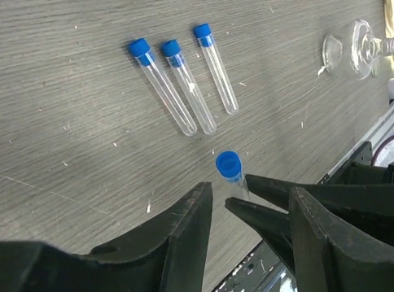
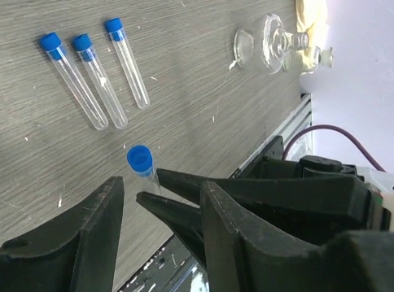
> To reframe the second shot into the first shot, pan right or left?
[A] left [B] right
A
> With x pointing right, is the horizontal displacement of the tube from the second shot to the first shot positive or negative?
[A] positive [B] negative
A
